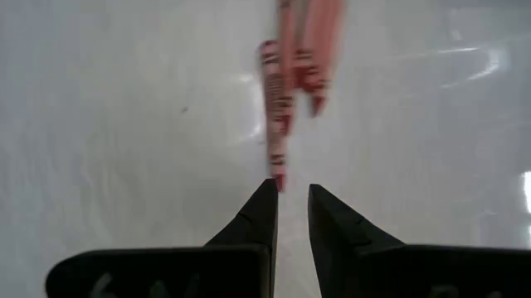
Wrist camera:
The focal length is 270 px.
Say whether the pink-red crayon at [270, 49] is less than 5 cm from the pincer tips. no
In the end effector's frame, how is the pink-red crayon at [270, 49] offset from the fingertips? left by 1.0 cm / up by 5.6 cm / forward by 7.5 cm
